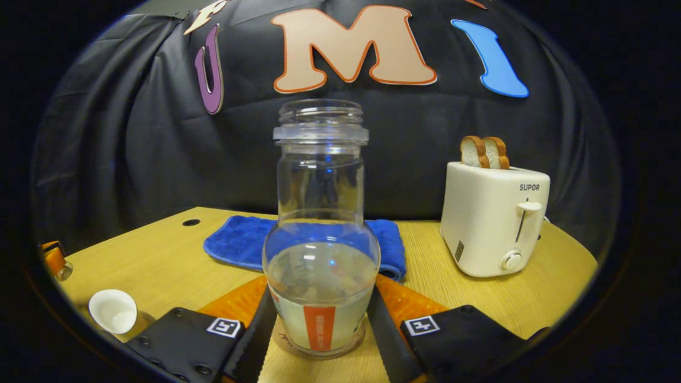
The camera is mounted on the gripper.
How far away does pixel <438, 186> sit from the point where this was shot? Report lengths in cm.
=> About 39.5 centimeters.
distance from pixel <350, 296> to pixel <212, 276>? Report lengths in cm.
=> About 25.1 centimeters.
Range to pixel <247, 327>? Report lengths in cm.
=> About 6.4 centimeters.
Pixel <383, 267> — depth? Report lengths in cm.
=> About 21.8 centimeters.
